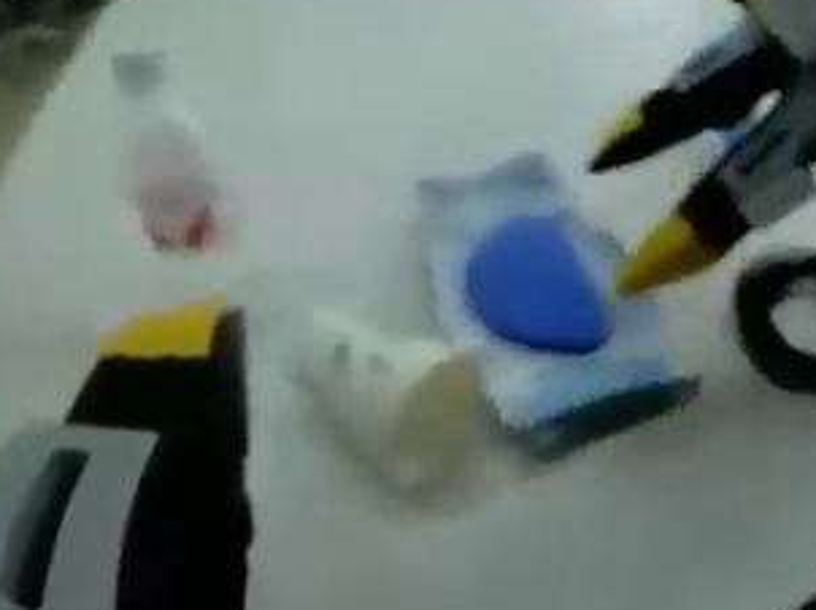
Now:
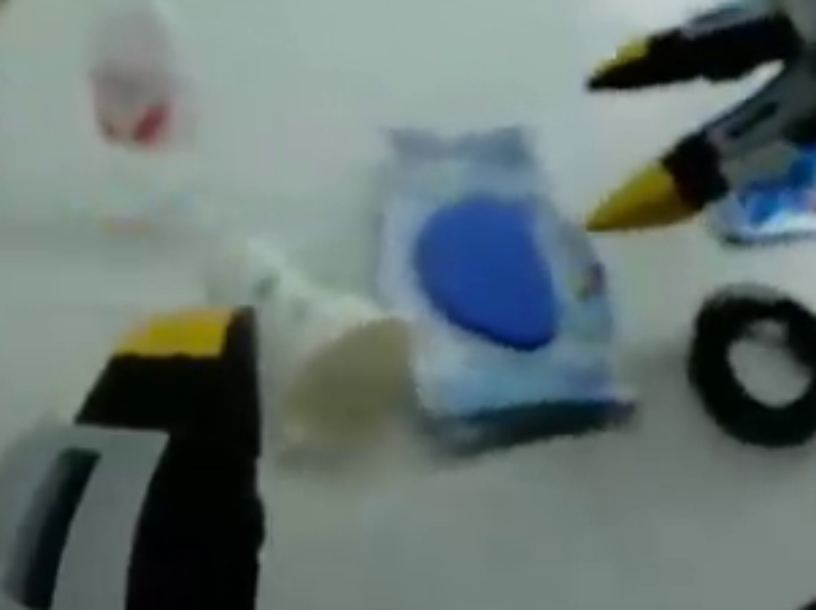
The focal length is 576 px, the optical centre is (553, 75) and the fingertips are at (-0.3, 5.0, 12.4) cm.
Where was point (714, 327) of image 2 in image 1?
[756, 295]
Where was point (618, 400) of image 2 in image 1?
[680, 379]
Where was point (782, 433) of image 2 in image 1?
out of view
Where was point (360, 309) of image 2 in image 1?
[428, 349]
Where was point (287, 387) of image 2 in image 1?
[382, 433]
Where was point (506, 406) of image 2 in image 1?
[579, 405]
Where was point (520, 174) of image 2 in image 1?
[545, 194]
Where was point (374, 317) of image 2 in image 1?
[442, 353]
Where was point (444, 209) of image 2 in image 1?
[483, 241]
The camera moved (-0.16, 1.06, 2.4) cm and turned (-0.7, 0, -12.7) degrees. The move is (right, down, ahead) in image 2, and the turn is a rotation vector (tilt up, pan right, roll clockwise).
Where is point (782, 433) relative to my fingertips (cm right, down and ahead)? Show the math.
Match in image 1: out of view, so can't triangulate
Estimated depth ≈ 24.4 cm
Right of the camera ≈ 12.2 cm
Down from the camera ≈ 19.0 cm
Offset = (right, down, depth) − fingertips = (12.2, 19.0, 24.4) − (-0.3, 5.0, 12.4) = (12.5, 14.0, 12.0) cm
Would closing now pinch that exact spot? no
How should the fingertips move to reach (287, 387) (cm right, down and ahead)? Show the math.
Match in image 1: (382, 433)
Lens distortion: too large to triangulate
Estimated depth ≈ 17.5 cm
Right of the camera ≈ -9.9 cm
Down from the camera ≈ 11.7 cm
Offset = (right, down, depth) − fingertips = (-9.9, 11.7, 17.5) − (-0.3, 5.0, 12.4) = (-9.6, 6.7, 5.1) cm
Would closing now pinch that exact spot? no
